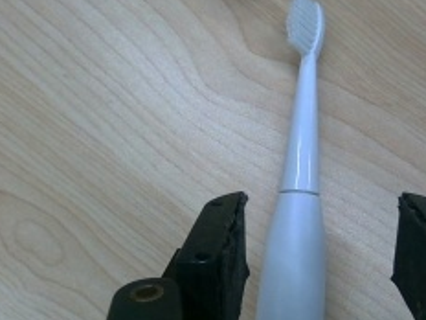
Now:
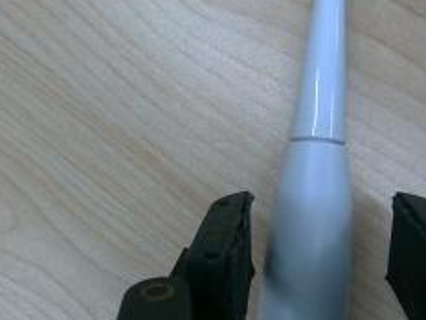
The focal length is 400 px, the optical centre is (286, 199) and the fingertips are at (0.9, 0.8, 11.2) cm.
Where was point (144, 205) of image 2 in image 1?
[167, 242]
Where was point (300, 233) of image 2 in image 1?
[287, 263]
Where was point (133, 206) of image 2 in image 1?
[158, 244]
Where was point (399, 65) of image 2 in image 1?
[358, 138]
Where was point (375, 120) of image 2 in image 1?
[342, 177]
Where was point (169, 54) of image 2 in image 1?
[188, 129]
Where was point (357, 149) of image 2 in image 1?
[328, 199]
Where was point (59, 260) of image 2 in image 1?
[97, 286]
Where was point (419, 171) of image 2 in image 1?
[375, 215]
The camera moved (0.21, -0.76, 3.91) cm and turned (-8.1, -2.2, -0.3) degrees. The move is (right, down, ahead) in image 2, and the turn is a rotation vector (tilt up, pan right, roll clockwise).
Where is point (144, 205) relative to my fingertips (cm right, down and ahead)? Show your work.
In image 1: (167, 242)
Lens distortion: small
Without the rotation = (167, 242) rotated by (8.1, 2.2, 0.3) degrees = (184, 185)
Shift in x = 184 - 144 = 40 px
Pixels from centre = 184 - 286 = -102 px
Depth = (focal length * move right - pixels from centre * move ahead) / shift = (400 * 0.21 - (-102) * 3.91) / 40 = (84 - (-398.82)) / 40 = 482.82 / 40 = 12.1 cm
Right of the camera = (x - centre x) * depth / focal length = (144 - 286) * 12.1 / 400 = -4.3 cm
Down from the camera = (y - centre y) * depth / focal length = (205 - 199) * 12.1 / 400 = 0.2 cm
Offset = (right, down, depth) - fingertips = (-4.3, 0.2, 12.1) - (0.9, 0.8, 11.2) = (-5.2, -0.6, 0.9) cm
Between the fingers? no
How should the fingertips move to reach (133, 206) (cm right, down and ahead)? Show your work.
In image 1: (158, 244)
Lens distortion: small
Without the rotation = (158, 244) rotated by (8.1, 2.2, 0.3) degrees = (175, 186)
Shift in x = 175 - 133 = 42 px
Pixels from centre = 175 - 286 = -111 px
Depth = (focal length * move right - pixels from centre * move ahead) / shift = (400 * 0.21 - (-111) * 3.91) / 42 = (84 - (-434.01)) / 42 = 518.01 / 42 = 12.3 cm
Right of the camera = (x - centre x) * depth / focal length = (133 - 286) * 12.3 / 400 = -4.7 cm
Down from the camera = (y - centre y) * depth / focal length = (206 - 199) * 12.3 / 400 = 0.2 cm
Offset = (right, down, depth) - fingertips = (-4.7, 0.2, 12.3) - (0.9, 0.8, 11.2) = (-5.6, -0.6, 1.1) cm
Between the fingers? no
